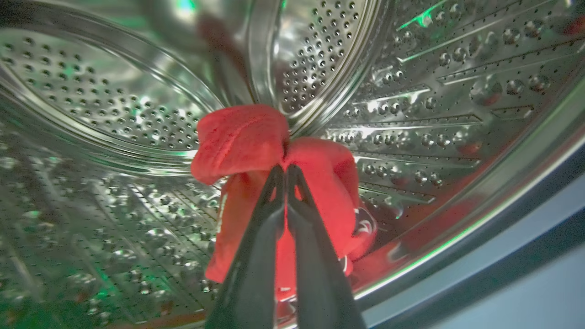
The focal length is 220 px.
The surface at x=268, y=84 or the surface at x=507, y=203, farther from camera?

surface at x=268, y=84

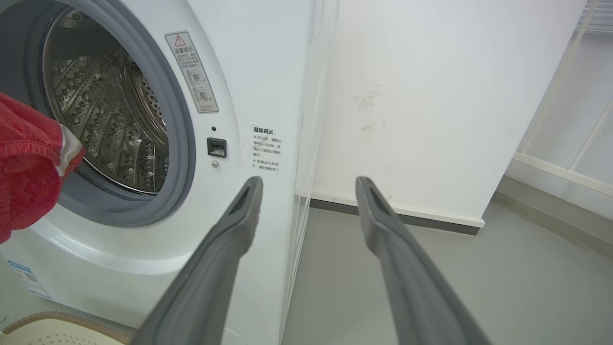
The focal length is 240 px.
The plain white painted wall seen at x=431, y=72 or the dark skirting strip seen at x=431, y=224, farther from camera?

dark skirting strip

